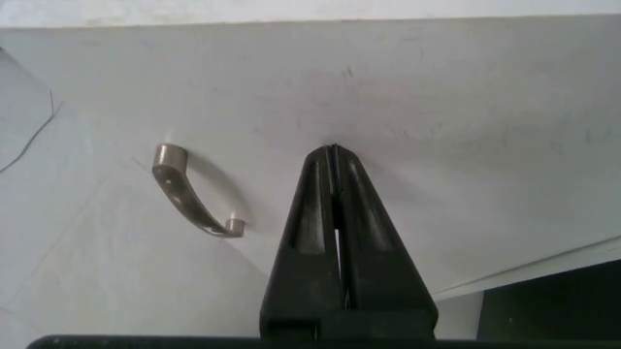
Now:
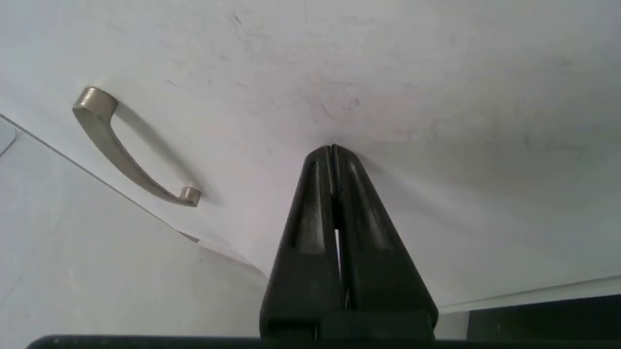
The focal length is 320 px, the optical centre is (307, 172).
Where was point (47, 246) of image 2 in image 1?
[79, 217]
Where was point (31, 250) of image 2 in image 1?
[65, 219]
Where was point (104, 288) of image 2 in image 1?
[130, 259]
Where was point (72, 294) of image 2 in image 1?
[101, 262]
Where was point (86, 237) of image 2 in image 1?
[116, 210]
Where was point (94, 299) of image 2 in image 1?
[121, 268]
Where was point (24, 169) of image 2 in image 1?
[61, 144]
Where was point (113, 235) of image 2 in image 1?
[140, 210]
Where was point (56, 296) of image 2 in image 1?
[87, 263]
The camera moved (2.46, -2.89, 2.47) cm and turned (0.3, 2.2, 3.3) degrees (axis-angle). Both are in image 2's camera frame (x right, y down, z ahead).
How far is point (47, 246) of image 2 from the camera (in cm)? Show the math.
Match in image 1: (79, 217)
Lens distortion: small
With the camera's turn undone = (79, 217) rotated by (-0.3, -2.2, -3.3) degrees = (63, 234)
Shift in x = 63 - 47 = 16 px
Pixels from centre = 63 - 307 = -244 px
Depth = (focal length × move right - pixels from centre × move ahead) / shift = (320 × 2.46 - (-244) × 2.47) / 16 = (787.2 - (-602.68)) / 16 = 1389.88 / 16 = 86.9 cm
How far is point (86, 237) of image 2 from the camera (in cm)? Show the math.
Match in image 1: (116, 210)
Lens distortion: small
With the camera's turn undone = (116, 210) rotated by (-0.3, -2.2, -3.3) degrees = (101, 224)
Shift in x = 101 - 86 = 15 px
Pixels from centre = 101 - 307 = -206 px
Depth = (focal length × move right - pixels from centre × move ahead) / shift = (320 × 2.46 - (-206) × 2.47) / 15 = (787.2 - (-508.82)) / 15 = 1296.02 / 15 = 86.4 cm
